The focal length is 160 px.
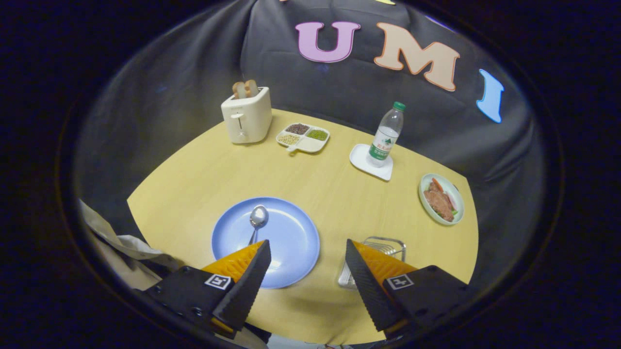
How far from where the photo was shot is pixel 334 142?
52.4cm

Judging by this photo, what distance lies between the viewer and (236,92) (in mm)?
392

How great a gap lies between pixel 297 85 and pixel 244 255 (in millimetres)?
747

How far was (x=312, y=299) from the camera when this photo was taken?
0.683ft

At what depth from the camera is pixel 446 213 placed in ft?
1.006

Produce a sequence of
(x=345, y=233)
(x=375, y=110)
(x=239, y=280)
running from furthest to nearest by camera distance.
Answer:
1. (x=375, y=110)
2. (x=345, y=233)
3. (x=239, y=280)

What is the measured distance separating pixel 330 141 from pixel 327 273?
1.482 ft

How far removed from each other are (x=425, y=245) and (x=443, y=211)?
11.8 cm

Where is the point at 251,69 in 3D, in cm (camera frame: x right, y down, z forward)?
(-33.5, -68.4, 59.2)

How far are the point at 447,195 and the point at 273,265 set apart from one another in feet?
1.627

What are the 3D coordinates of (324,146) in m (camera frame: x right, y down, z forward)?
(0.033, -0.130, 0.505)

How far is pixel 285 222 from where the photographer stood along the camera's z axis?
1.013ft

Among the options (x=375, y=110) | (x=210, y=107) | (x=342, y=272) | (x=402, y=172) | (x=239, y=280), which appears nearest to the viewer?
(x=239, y=280)

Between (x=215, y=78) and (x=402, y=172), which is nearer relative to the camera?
(x=402, y=172)

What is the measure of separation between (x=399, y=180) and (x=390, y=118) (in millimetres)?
206

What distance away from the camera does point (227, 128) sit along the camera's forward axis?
0.426 metres

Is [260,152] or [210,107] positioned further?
[210,107]

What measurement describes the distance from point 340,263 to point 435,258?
0.825 feet

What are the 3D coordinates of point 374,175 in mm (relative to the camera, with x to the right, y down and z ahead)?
(171, -18, 426)

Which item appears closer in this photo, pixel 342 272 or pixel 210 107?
pixel 342 272

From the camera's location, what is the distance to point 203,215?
30.4 centimetres

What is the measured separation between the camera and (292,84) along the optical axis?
0.596 m

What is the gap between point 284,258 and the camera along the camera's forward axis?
257 millimetres
